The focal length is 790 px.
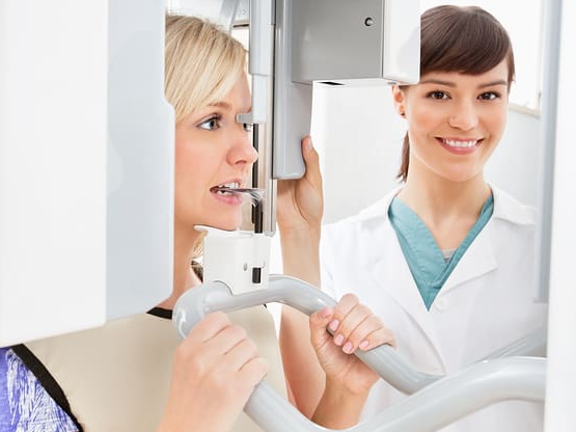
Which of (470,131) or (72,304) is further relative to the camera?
(470,131)

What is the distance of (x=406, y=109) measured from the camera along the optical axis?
4.87ft

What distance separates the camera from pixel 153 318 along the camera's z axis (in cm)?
89

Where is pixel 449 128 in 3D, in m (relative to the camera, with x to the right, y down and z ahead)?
(0.29, -0.16, 1.44)

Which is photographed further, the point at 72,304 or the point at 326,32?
the point at 326,32

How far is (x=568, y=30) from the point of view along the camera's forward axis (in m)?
0.43

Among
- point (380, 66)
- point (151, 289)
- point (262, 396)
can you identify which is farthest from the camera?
point (380, 66)

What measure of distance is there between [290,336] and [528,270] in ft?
1.52

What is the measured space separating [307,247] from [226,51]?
42 cm

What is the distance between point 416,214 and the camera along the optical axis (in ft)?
4.92

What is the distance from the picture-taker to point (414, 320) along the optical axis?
143cm

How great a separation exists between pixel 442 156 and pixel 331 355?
0.58m

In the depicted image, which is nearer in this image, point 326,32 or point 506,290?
point 326,32

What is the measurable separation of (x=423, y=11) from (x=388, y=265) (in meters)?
0.48

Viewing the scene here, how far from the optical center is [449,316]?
1.44 m

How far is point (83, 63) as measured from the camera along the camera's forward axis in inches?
16.5

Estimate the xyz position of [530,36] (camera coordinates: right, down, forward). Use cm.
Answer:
(44, -32, 146)

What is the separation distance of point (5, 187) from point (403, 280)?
3.74 feet

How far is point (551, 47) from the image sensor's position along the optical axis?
18.6 inches

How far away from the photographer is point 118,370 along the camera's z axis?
84cm

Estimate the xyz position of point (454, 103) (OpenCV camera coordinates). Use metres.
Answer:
(0.30, -0.20, 1.43)

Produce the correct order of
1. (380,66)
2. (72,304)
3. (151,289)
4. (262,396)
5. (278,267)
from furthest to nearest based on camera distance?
(278,267) > (380,66) > (262,396) > (151,289) > (72,304)

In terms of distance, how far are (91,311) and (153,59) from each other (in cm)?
17
